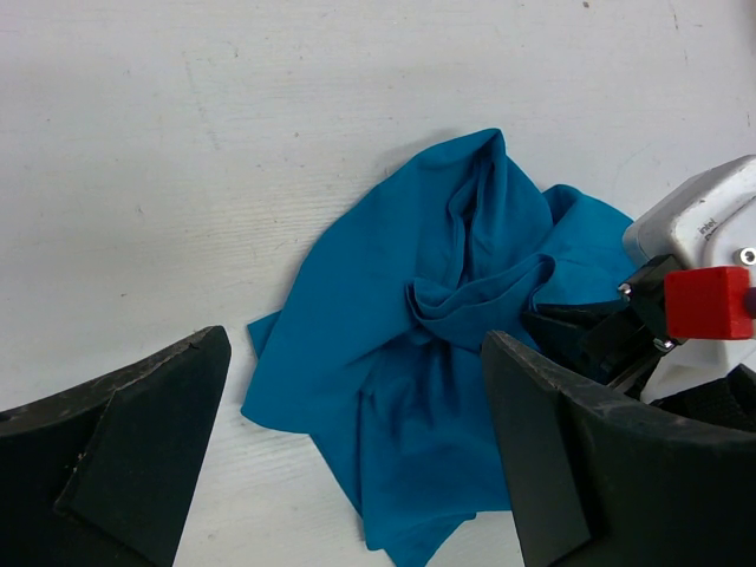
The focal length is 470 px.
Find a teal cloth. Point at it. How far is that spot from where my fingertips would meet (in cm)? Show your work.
Where the fingertips would meet: at (352, 340), depth ~ 14.9 cm
Teal cloth: at (437, 262), depth ~ 31.7 cm
Forward = object depth - fingertip depth = 31.7 - 14.9 = 16.8 cm
Right of the fingertips ~ 5.2 cm
Down from the fingertips ~ -3.4 cm
Total distance = sqrt(forward**2 + right**2 + down**2) = sqrt(16.8**2 + 5.2**2 + (-3.4)**2) = 17.9 cm
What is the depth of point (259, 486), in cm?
30.5
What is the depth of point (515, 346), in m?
0.123
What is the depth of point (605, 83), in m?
0.413
